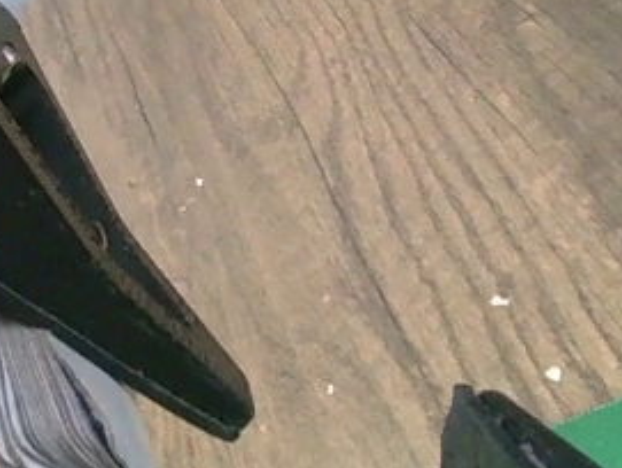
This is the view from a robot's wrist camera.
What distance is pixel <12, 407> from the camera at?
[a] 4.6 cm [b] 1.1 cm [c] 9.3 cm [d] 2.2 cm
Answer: [c]
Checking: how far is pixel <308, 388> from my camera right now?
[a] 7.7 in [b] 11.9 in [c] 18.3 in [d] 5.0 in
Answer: [b]
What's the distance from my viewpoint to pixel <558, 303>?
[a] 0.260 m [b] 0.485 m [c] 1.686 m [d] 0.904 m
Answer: [a]
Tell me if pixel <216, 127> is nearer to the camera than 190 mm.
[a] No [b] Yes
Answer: [a]
